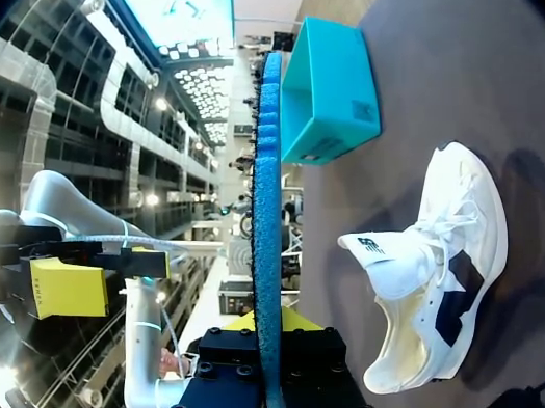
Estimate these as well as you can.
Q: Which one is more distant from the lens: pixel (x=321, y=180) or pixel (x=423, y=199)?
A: pixel (x=321, y=180)
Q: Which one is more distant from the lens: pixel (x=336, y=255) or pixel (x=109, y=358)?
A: pixel (x=109, y=358)
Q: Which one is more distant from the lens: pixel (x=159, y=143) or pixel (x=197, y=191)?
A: pixel (x=197, y=191)
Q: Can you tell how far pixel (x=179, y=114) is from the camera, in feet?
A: ~22.4 ft
